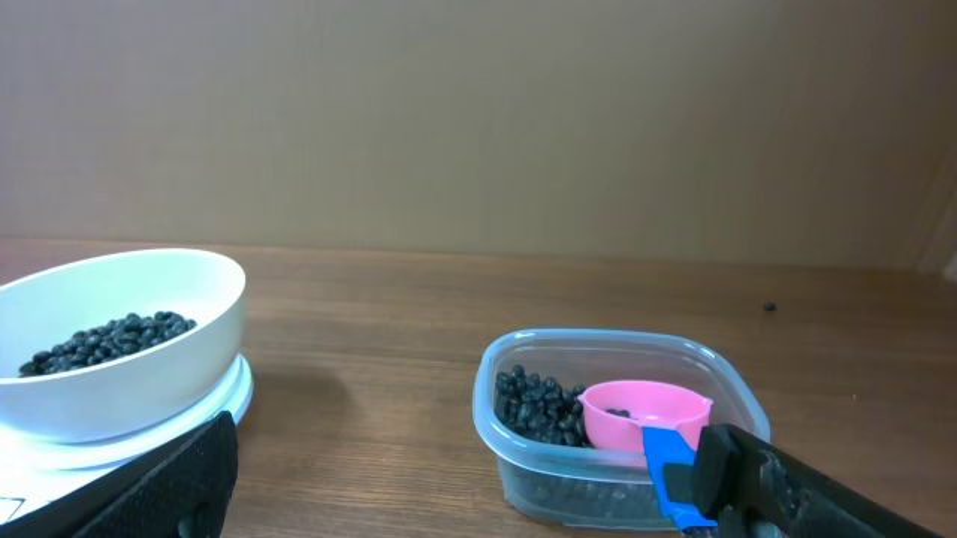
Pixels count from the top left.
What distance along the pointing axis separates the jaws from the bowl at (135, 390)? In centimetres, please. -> roughly 14.1cm
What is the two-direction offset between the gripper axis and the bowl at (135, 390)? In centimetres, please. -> 18.9cm left / 10.2cm down
